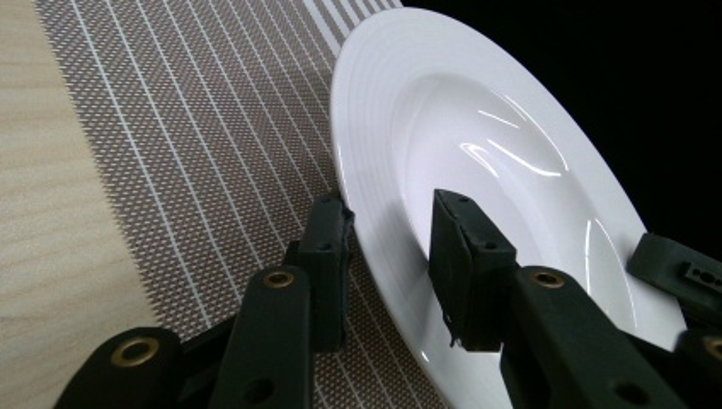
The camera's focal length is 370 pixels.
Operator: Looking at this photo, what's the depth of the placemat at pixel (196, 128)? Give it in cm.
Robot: 15.0 centimetres
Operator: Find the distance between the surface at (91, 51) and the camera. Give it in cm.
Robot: 13.8 centimetres
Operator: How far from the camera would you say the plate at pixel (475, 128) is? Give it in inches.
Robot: 8.0 inches
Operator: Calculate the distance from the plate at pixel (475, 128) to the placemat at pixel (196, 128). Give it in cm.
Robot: 14.1 centimetres
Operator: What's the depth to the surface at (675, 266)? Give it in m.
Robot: 0.186 metres
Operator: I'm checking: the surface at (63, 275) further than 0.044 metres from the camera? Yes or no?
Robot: yes
